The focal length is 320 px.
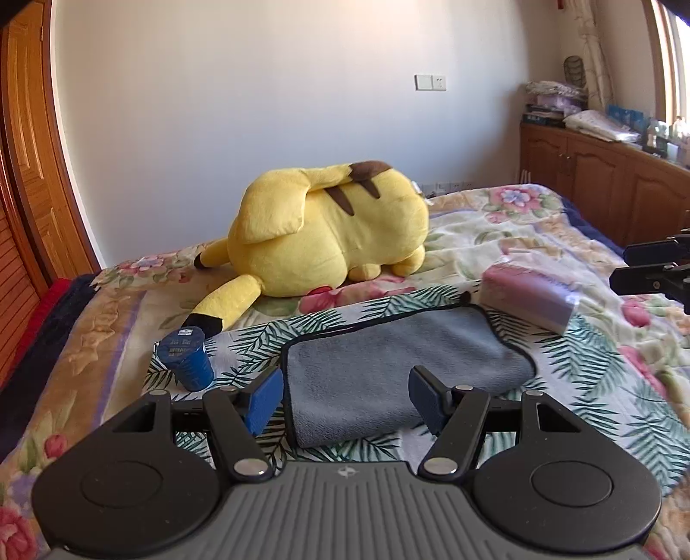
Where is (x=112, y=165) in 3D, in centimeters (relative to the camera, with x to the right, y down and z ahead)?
(-118.2, -66.9, 118.2)

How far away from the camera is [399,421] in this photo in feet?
1.016

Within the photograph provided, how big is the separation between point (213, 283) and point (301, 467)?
2.113 ft

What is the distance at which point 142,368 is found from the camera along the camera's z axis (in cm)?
42.5

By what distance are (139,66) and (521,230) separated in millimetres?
1708

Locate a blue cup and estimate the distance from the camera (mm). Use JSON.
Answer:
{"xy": [186, 357], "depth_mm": 342}

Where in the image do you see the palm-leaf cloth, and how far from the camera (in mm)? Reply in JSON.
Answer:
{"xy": [594, 357], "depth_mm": 345}

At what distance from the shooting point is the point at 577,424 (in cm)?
6.8

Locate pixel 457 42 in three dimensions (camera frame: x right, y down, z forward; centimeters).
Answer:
(55.8, -130.7, 117.7)

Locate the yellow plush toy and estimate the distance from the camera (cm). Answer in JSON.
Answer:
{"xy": [327, 232], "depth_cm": 54.8}

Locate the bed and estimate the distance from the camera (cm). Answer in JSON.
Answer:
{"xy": [86, 344], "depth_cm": 43.9}

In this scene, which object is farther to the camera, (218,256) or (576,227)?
(576,227)

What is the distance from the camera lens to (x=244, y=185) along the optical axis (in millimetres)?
1427

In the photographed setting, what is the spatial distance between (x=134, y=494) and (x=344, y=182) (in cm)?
57.1

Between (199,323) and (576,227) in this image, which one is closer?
(199,323)

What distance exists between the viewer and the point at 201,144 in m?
1.266

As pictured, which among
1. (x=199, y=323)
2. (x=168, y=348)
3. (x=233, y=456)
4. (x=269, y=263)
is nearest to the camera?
(x=233, y=456)

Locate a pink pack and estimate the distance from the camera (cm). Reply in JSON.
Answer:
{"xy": [528, 297], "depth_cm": 40.9}

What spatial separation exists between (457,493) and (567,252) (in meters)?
0.764

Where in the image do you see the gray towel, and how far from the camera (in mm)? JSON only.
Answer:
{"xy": [400, 366], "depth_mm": 375}

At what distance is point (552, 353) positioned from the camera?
36.8cm

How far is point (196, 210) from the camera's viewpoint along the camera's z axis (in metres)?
1.432

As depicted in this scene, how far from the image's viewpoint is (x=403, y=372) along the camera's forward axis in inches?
14.48
